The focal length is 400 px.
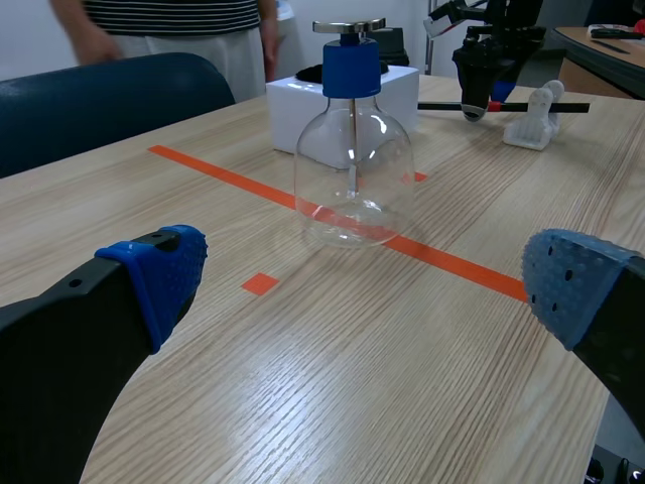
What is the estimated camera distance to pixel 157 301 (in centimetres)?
9.0

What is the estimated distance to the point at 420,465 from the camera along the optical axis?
0.173 m

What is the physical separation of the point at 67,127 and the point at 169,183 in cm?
25.6

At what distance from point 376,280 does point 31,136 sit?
525 mm

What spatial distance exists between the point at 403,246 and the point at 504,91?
0.323 metres

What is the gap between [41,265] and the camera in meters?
0.310

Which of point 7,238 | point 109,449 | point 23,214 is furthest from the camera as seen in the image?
point 23,214

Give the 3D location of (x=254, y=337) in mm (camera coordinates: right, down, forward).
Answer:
(-43, 53, 240)

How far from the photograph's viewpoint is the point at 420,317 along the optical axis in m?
0.248

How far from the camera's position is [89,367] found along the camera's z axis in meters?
0.071

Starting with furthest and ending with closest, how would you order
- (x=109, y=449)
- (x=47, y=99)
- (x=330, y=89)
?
(x=47, y=99), (x=330, y=89), (x=109, y=449)

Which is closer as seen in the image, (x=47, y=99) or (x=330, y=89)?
(x=330, y=89)

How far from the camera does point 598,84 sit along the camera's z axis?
95.1 centimetres

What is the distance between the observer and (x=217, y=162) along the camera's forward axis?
46.6 cm

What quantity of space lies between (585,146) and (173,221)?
18.32 inches

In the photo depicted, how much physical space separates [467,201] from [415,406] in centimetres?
22.7

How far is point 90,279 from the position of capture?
74mm

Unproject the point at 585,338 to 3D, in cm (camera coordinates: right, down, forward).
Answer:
(5.9, 2.0, 8.9)

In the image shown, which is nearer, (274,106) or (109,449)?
(109,449)

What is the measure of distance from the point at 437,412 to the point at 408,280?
4.02 inches

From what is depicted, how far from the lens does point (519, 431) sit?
0.184 meters

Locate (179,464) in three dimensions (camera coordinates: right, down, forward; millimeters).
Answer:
(-66, 98, 178)

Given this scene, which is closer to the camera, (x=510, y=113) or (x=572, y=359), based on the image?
(x=572, y=359)
